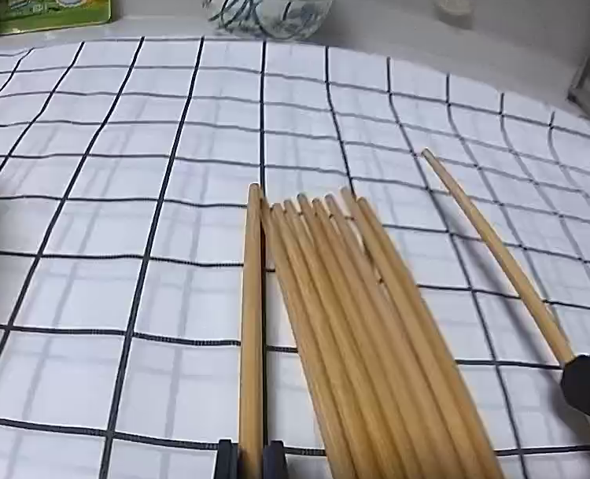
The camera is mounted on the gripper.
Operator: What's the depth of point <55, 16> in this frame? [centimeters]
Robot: 41.5
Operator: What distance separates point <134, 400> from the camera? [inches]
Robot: 5.5
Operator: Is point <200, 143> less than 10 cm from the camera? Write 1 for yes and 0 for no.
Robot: 0
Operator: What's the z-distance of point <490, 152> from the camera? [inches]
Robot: 12.8
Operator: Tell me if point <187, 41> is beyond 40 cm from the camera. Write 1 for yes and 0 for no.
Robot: 0
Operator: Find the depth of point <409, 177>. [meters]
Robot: 0.271
